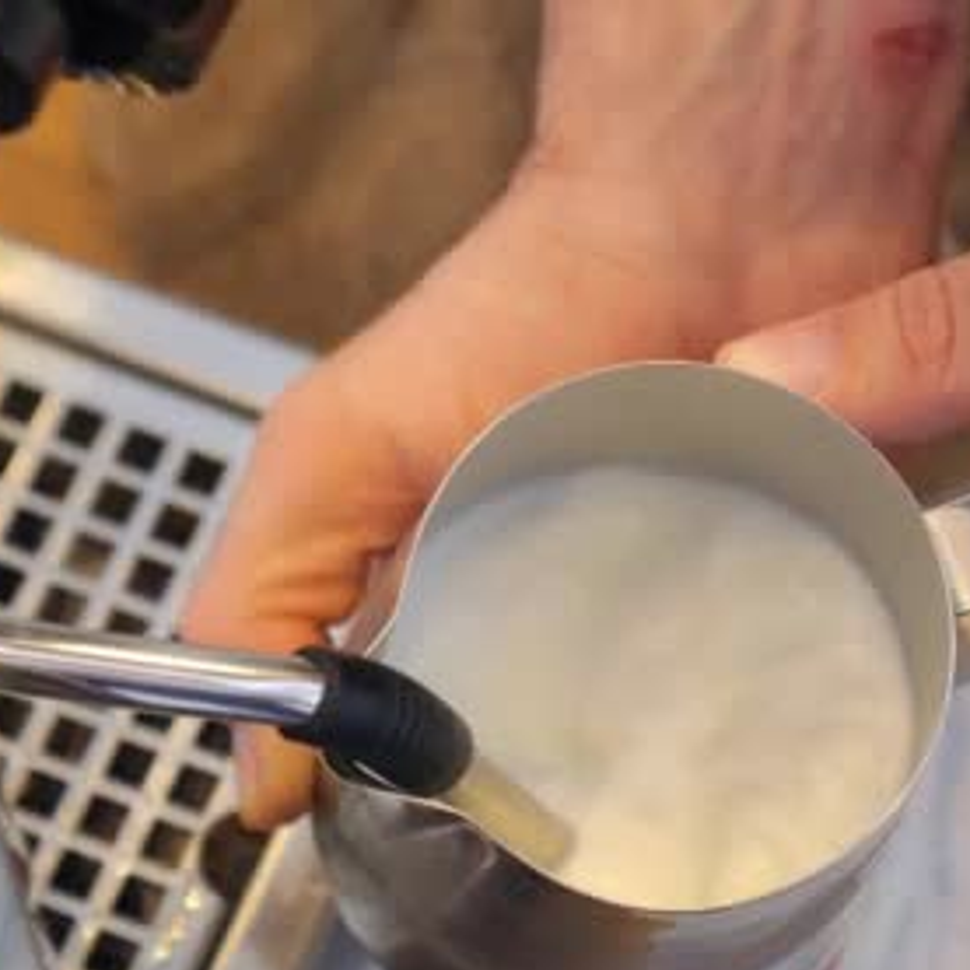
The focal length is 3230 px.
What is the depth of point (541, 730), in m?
0.458
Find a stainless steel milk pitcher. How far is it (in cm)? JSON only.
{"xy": [765, 940], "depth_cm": 44.1}
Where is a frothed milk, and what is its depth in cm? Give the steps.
Position in the image: (670, 677)
Edges: (432, 544), (887, 803)
Apparent size = √((887 - 432)² + (803 - 544)²) = 524 px
Physical size ≈ 7.5 cm
Depth = focal length · physical size / apparent size = 3230 · 7.5 / 524 = 46.2 cm
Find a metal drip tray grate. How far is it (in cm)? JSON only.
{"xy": [82, 555], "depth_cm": 58.2}
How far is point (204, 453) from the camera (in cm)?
59.0
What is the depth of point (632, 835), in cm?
45.1
